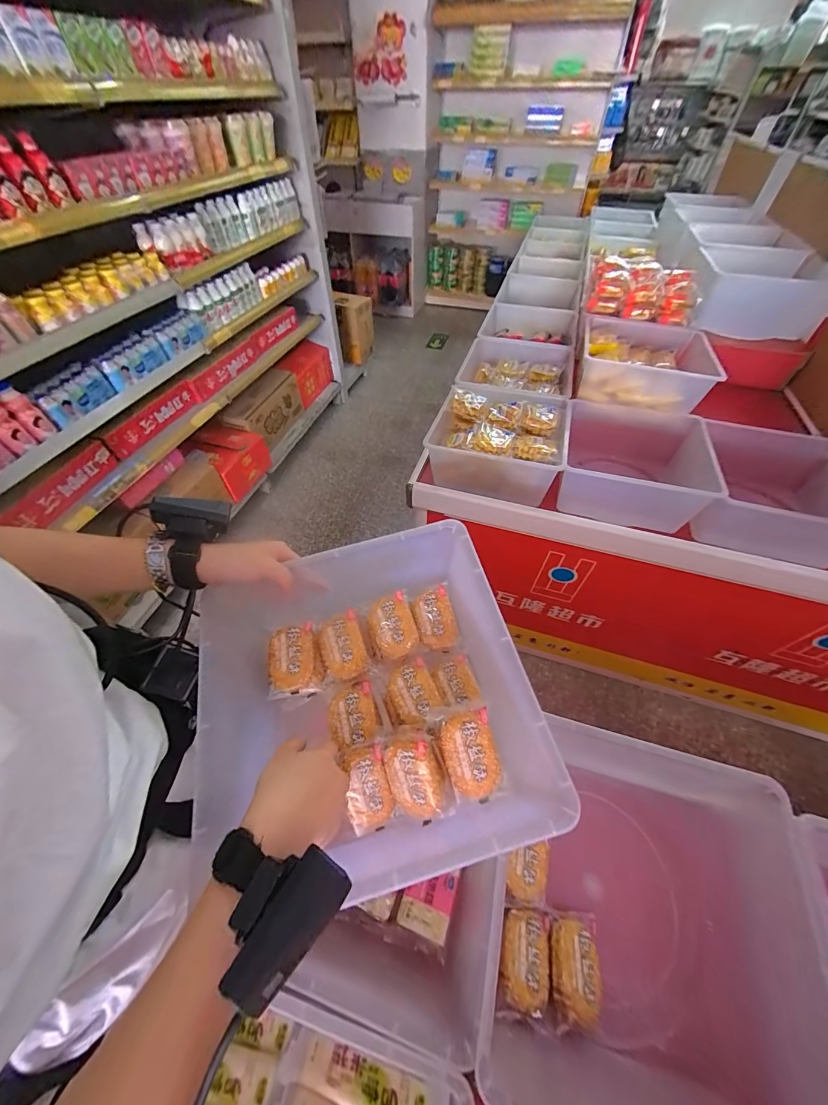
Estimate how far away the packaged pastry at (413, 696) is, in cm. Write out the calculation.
Endpoints: (417, 657), (417, 727)
True size ≈ 8.2 cm
Apparent size = 727 - 657 = 70 px
Focal length ≈ 360 px
Distance = focal length × true size / apparent size = 360 × 8.2 / 70 = 42.2 cm
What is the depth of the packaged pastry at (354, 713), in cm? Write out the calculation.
Endpoints: (345, 686), (364, 745)
True size ≈ 7.1 cm
Apparent size = √((364 - 345)² + (745 - 686)²) = 62 px
Distance = focal length × true size / apparent size = 360 × 7.1 / 62 = 41.2 cm
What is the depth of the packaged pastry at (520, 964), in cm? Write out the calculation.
Endpoints: (531, 910), (522, 1020)
True size ≈ 11.9 cm
Apparent size = √((531 - 522)² + (1020 - 910)²) = 110 px
Distance = focal length × true size / apparent size = 360 × 11.9 / 110 = 38.9 cm
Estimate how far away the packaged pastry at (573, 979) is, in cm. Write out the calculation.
Endpoints: (576, 913), (576, 1030)
True size ≈ 12.7 cm
Apparent size = 1030 - 913 = 117 px
Distance = focal length × true size / apparent size = 360 × 12.7 / 117 = 39.1 cm
